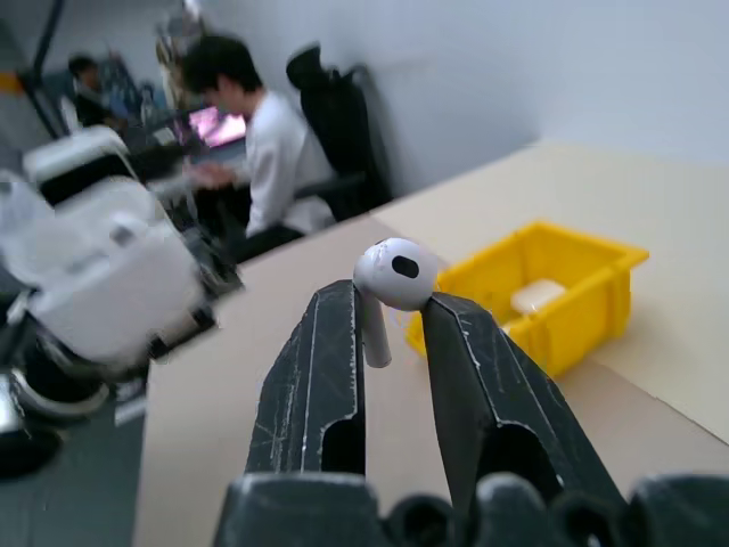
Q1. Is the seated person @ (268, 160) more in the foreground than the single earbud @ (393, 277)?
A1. No.

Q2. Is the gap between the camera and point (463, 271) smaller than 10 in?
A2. No.

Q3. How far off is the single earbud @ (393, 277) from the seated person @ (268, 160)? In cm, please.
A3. 127 cm.

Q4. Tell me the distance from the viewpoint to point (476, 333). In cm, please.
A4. 7 cm.

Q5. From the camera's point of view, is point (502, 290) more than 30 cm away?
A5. Yes.

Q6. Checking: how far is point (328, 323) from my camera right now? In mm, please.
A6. 74 mm.

